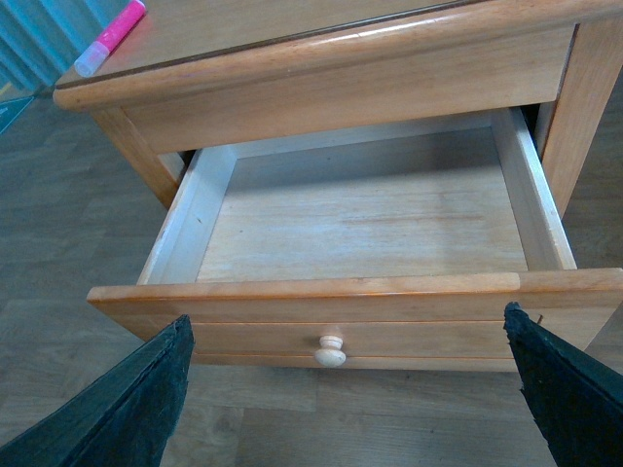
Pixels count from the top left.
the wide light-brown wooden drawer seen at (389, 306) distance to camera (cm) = 26.0
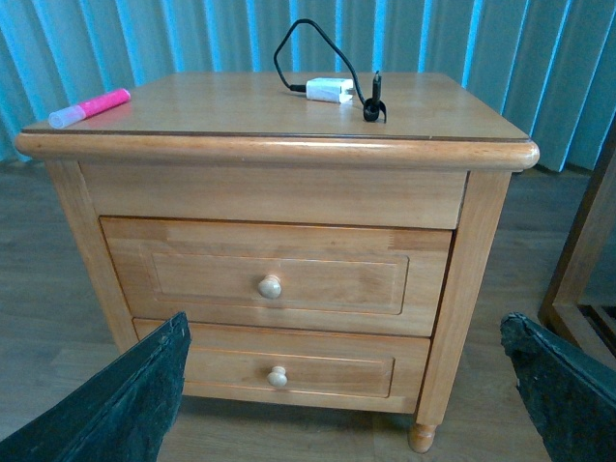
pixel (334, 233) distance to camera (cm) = 39.3
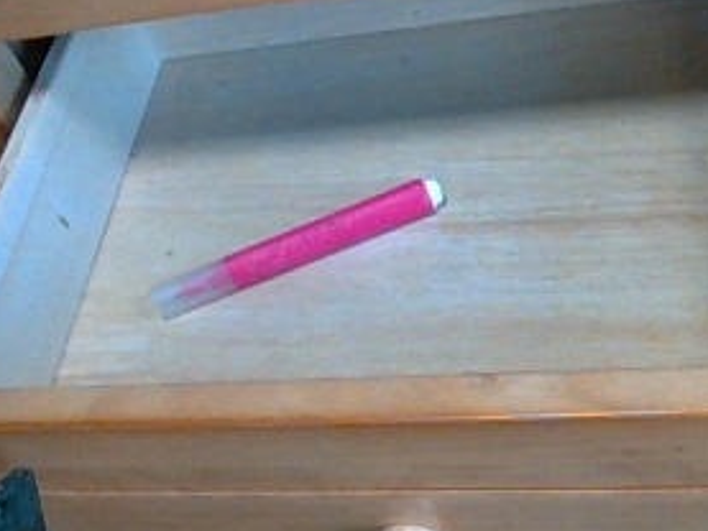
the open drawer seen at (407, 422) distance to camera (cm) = 25.8
